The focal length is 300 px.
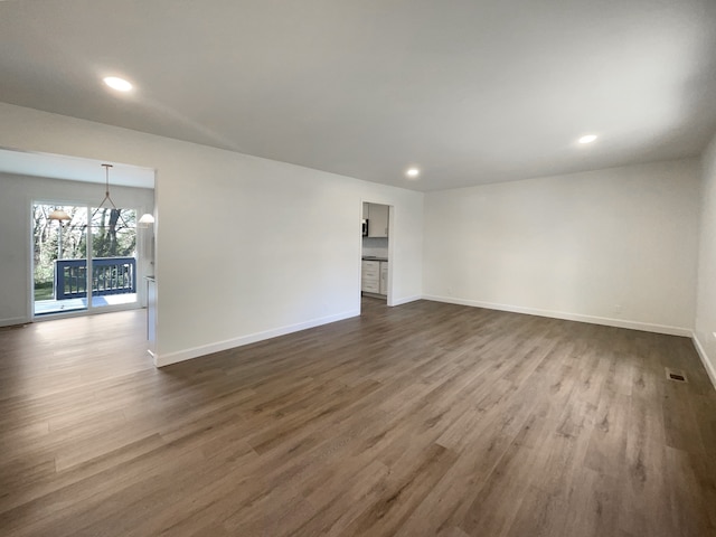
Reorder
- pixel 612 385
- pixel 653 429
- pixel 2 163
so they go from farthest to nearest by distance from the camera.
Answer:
pixel 2 163 → pixel 612 385 → pixel 653 429

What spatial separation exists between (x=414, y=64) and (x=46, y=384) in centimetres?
430

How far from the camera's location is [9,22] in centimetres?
161

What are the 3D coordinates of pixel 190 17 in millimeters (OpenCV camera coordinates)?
(-866, -1300, 1574)

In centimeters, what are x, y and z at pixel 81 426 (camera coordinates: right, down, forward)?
(-207, 119, 228)

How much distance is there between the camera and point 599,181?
16.5 ft

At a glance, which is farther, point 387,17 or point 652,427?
point 652,427

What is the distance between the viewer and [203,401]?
264cm

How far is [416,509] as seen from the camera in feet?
5.11

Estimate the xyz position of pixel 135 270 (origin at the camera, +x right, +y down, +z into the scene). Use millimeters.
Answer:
(-4957, 37, 6789)

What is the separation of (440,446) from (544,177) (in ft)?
17.4

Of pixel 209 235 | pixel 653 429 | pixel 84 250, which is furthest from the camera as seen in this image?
pixel 84 250

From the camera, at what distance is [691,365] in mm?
3463

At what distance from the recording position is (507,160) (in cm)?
434

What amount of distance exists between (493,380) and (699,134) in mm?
3528

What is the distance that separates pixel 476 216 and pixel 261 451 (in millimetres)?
5939

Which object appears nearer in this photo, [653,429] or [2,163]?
[653,429]

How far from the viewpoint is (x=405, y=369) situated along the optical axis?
131 inches

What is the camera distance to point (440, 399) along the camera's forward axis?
8.77 feet

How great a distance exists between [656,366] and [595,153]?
8.87 ft

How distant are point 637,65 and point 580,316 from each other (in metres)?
4.44

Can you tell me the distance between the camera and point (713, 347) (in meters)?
3.10

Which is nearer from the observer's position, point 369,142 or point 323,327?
point 369,142
